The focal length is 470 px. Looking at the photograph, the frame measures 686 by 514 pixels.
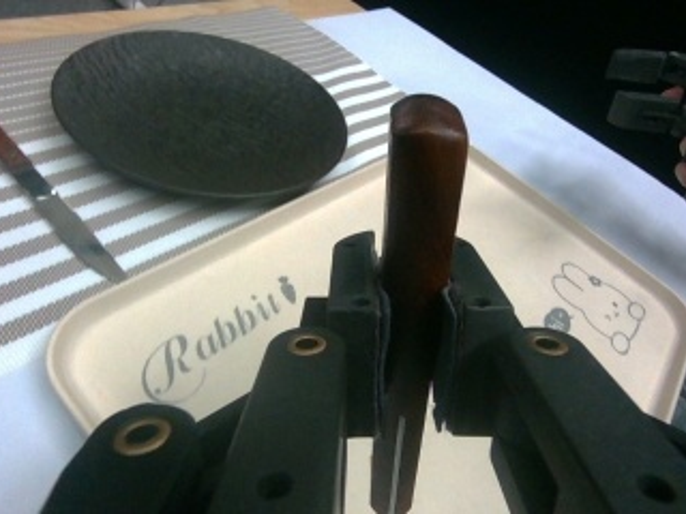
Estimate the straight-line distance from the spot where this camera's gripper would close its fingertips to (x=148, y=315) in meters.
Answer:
0.18

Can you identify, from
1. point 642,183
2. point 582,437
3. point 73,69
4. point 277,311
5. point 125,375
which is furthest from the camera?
point 642,183

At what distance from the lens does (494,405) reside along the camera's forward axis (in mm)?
79

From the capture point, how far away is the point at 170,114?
349mm

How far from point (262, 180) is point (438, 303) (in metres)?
0.25

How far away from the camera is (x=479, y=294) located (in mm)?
83

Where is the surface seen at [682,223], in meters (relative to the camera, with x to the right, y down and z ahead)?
(0.359, -0.035, 0.478)

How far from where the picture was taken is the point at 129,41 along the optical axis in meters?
0.37

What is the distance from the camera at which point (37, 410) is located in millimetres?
205

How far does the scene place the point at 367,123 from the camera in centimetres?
43.6

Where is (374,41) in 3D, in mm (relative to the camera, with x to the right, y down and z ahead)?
(38, -263, 568)

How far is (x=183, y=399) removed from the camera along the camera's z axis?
22.2cm

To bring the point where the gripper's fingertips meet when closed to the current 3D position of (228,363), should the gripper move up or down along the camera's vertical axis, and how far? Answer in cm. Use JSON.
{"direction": "down", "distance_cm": 4.7}

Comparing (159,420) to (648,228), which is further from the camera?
(648,228)

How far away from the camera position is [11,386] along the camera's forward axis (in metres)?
0.21

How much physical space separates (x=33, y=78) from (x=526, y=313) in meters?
0.40

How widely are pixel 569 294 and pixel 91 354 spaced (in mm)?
322

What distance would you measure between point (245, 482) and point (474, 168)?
0.42m

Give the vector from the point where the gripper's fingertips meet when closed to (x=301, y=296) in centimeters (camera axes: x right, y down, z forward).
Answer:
(-3.8, 1.6, 16.8)

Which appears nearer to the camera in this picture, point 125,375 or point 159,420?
point 159,420

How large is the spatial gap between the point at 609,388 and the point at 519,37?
3.526 feet

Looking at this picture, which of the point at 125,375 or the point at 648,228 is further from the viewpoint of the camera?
the point at 648,228

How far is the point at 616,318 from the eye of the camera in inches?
13.79

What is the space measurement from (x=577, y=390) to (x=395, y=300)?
0.04 m

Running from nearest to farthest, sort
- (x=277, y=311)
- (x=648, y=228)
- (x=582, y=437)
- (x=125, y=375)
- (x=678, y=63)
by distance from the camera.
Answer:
(x=582, y=437)
(x=125, y=375)
(x=277, y=311)
(x=678, y=63)
(x=648, y=228)

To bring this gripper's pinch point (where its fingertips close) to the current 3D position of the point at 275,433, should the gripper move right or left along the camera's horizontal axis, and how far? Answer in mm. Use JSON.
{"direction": "left", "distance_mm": 21}

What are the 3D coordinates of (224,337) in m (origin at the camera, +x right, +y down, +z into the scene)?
(-0.063, 0.043, 0.250)
